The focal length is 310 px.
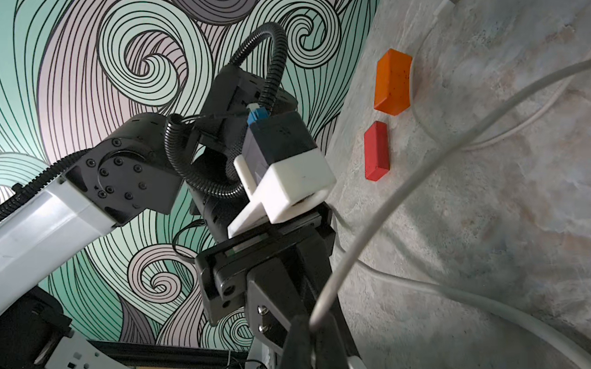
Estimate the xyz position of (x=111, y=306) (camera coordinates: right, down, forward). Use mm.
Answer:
(-421, 256, 752)

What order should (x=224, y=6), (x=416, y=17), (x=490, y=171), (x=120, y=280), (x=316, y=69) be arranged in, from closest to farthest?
(x=490, y=171), (x=416, y=17), (x=224, y=6), (x=316, y=69), (x=120, y=280)

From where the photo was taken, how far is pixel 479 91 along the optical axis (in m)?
0.22

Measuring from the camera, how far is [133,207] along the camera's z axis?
25.9 cm

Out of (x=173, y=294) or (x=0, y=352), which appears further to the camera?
(x=173, y=294)

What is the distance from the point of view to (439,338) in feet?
0.72

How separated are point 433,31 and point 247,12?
0.33 meters

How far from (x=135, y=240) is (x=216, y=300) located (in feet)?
1.77

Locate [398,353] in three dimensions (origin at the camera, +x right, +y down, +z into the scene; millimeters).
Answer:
(85, 127, 259)

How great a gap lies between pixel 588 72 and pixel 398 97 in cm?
16.7

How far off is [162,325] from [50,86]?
0.56 meters

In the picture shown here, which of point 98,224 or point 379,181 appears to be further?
point 379,181

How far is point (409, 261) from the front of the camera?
10.39 inches

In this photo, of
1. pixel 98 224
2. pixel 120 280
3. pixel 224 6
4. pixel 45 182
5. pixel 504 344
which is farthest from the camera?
pixel 120 280

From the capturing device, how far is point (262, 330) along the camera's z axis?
22.6 centimetres

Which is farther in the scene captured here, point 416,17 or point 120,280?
point 120,280

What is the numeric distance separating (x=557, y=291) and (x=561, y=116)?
3.37 inches

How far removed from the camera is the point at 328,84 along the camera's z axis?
56.4cm

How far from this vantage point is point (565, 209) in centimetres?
15.2

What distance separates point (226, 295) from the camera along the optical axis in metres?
0.21

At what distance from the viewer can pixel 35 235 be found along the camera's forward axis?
26.3cm

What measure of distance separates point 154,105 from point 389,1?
424mm

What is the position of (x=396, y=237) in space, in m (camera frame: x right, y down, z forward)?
(0.095, 0.044, 0.287)
